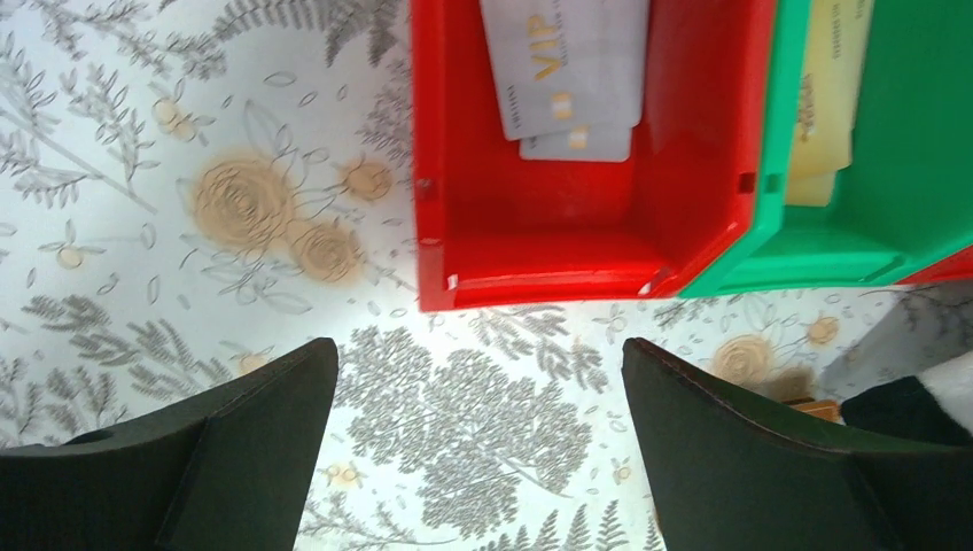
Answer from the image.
How far is the green tray at 884,246 displaced sideways from the gripper fingers? Roughly is fine.
Answer: 0.19 m to the right
Given the gripper's current pointing direction, how far ahead of the fingertips is the green tray at 884,246? Roughly is fine.
Answer: ~0.08 m
